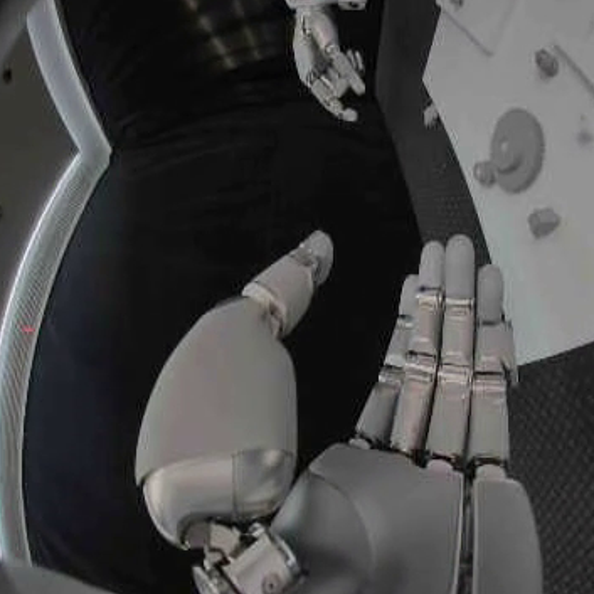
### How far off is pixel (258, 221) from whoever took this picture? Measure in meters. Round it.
Approximately 0.90 m.

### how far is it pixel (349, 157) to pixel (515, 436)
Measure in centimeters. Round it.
Approximately 107 cm.

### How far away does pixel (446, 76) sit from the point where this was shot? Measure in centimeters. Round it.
Approximately 21 cm.

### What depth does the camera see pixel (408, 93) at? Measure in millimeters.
Approximately 340 mm.

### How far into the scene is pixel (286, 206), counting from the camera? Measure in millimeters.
Approximately 900 mm.

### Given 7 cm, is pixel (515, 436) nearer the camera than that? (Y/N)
N.

